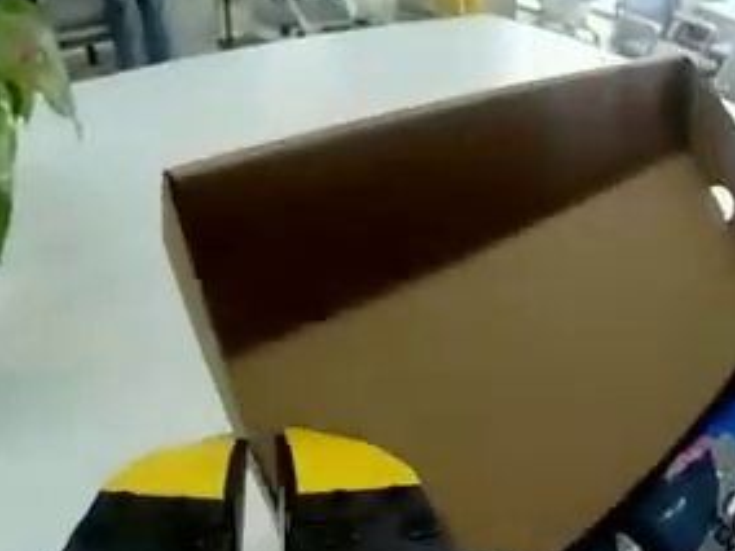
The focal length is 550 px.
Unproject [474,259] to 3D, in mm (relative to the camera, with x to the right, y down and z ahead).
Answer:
(40, -5, 201)

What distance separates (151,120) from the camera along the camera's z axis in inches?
25.83

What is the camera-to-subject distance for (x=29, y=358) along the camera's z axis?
332 millimetres

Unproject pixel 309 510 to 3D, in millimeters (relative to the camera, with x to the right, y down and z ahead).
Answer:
(-8, 39, 85)

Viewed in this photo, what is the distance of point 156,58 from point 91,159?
7.487 ft

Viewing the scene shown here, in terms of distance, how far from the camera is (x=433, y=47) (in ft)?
3.075

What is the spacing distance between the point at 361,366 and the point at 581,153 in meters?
0.130

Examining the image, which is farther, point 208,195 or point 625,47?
point 625,47

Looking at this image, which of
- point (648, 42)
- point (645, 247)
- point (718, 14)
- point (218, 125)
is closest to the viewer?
point (645, 247)

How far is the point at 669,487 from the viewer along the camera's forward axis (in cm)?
20.1

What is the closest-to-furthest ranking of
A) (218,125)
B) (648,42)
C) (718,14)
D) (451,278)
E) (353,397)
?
(353,397), (451,278), (218,125), (718,14), (648,42)

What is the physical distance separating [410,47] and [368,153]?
86.5cm

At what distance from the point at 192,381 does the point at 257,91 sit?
52.3 centimetres

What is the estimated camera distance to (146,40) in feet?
7.916

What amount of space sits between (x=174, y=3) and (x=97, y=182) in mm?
2482

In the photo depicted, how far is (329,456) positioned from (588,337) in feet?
0.459

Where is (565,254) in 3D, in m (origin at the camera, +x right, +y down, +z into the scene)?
(0.082, -0.006, 0.215)

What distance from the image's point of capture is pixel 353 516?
83 millimetres

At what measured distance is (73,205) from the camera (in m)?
0.490

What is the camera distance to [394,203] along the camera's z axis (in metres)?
0.175

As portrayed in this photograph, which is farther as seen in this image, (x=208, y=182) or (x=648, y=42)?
(x=648, y=42)

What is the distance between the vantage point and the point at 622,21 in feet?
8.012

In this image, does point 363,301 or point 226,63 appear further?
point 226,63
